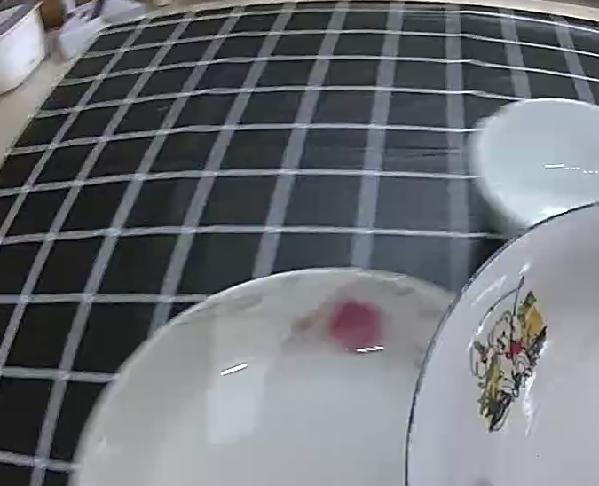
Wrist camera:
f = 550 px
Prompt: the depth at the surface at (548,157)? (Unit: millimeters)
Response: Looks like 255 mm.

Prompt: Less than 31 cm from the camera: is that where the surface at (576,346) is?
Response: Yes

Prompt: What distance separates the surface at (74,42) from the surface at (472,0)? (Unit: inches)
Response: Roughly 42.7 in in a straight line.

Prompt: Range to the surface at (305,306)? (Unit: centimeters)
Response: Maybe 21.0 cm.

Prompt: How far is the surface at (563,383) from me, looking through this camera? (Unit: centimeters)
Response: Its depth is about 12.6 cm.

